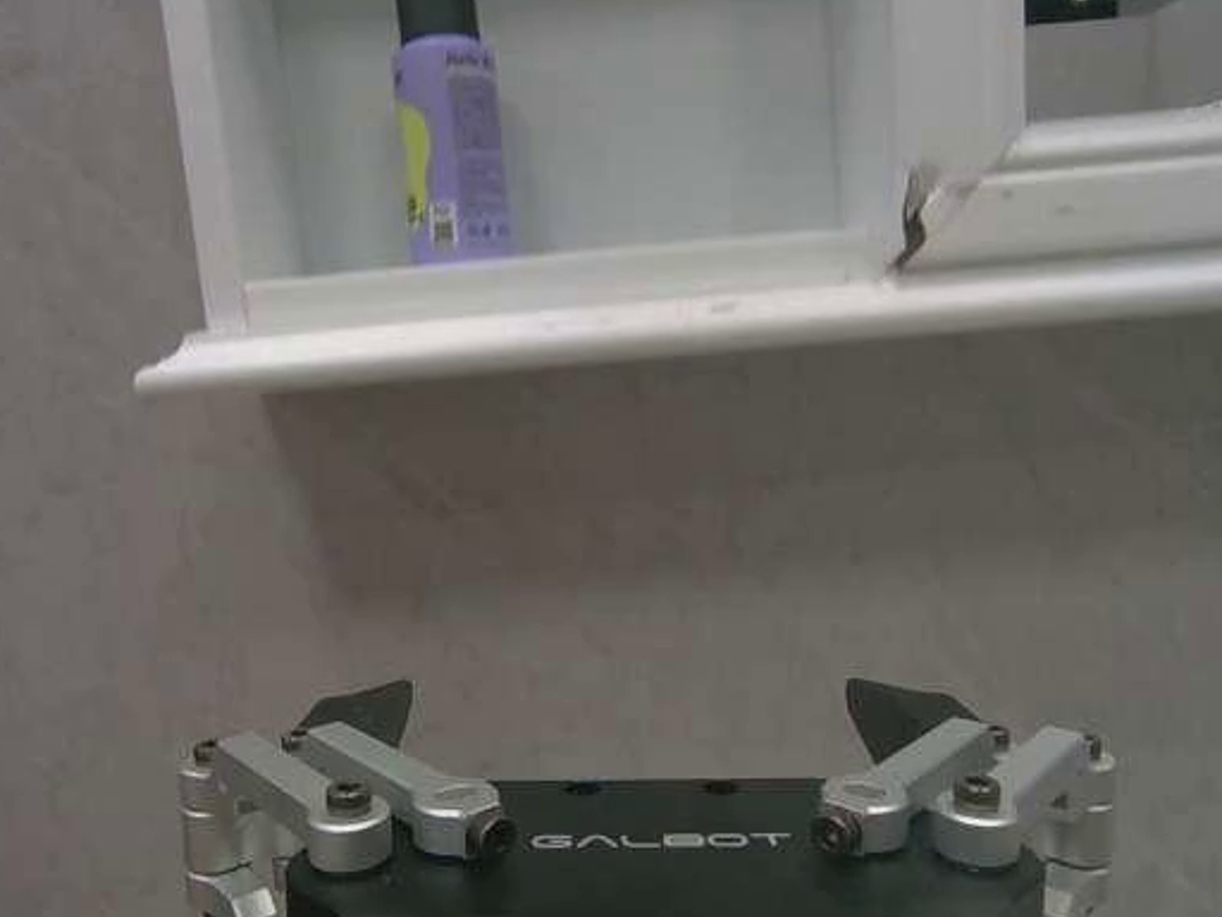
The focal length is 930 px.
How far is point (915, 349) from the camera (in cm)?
46.0
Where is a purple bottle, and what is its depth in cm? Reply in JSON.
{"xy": [442, 70], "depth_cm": 38.4}
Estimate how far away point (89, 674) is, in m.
0.50
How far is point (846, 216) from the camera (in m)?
0.44
